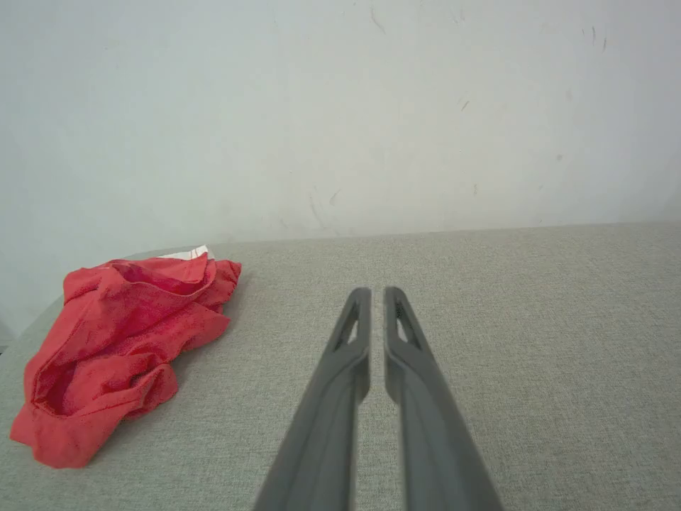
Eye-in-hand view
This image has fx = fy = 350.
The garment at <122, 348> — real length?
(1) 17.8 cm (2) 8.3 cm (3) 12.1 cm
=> (1) 17.8 cm
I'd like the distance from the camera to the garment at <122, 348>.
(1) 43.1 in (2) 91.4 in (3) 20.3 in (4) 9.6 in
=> (4) 9.6 in
